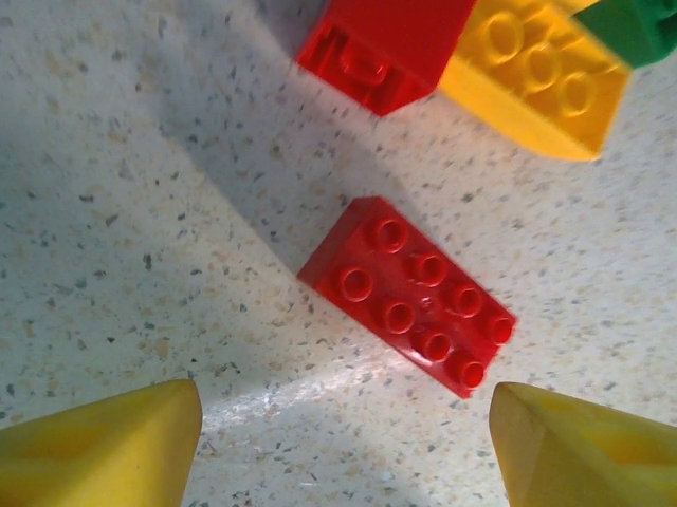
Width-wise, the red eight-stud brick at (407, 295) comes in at 30 mm.
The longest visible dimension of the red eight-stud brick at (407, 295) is 65 mm.
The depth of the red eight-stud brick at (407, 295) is 118 mm.
